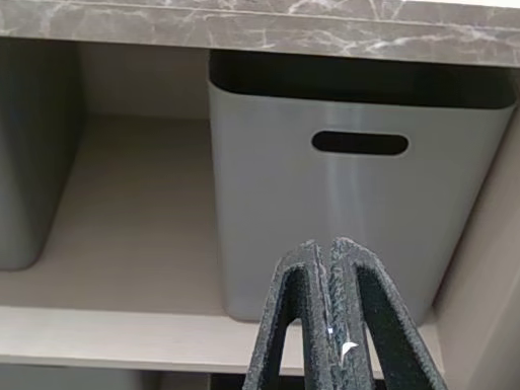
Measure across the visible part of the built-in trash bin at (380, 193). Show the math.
Physical size ≈ 23.1 cm
Endpoints: (215, 184), (475, 199)
Size in pixels = sqrt((475 - 215)^2 + (199 - 184)^2) = 260 px
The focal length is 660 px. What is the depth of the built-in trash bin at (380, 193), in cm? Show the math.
Depth = focal length * physical size / size in pixels = 660 * 23.1 / 260 = 58.6 cm
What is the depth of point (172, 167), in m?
0.927
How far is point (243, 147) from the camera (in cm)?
54.8
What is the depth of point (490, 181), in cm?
58.5
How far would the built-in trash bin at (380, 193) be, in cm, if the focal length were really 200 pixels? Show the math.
Depth = focal length * physical size / size in pixels = 200 * 23.1 / 260 = 17.8 cm
